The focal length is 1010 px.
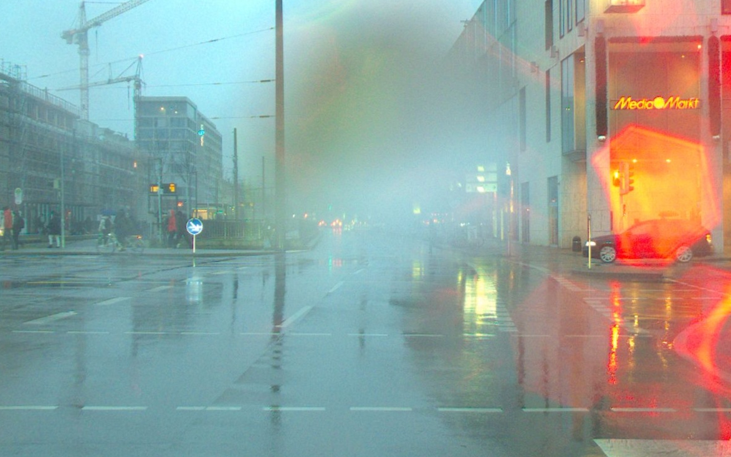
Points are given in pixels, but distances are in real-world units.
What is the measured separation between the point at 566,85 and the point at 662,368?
153 feet

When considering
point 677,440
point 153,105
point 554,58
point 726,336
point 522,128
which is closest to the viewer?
point 677,440

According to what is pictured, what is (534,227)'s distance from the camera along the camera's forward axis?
5793 centimetres

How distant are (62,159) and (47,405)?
39.8 metres

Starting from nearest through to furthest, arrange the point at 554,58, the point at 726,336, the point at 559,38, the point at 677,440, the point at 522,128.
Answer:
the point at 677,440 < the point at 726,336 < the point at 554,58 < the point at 559,38 < the point at 522,128

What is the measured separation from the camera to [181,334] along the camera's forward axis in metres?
39.1

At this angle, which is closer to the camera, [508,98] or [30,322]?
[30,322]

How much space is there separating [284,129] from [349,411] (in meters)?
38.5

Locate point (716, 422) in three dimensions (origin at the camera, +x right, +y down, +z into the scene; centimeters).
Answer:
(260, 137, 737)

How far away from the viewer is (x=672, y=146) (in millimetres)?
48049

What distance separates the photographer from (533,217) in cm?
5828

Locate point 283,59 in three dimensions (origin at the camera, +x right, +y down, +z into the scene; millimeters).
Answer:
(-3697, -7302, 45810)

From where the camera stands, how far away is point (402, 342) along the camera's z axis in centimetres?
5663

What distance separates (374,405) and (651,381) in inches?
110

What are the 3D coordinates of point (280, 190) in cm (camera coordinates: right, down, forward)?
(-383, -164, 4572)

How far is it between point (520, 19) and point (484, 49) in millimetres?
6239

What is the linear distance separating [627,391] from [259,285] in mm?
31587

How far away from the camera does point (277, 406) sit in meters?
8.02

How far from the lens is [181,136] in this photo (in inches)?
1544

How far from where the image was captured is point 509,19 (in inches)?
2186

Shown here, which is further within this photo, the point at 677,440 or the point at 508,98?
the point at 508,98

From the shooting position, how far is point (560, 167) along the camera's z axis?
5113 cm

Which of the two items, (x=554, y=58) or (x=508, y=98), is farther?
(x=508, y=98)
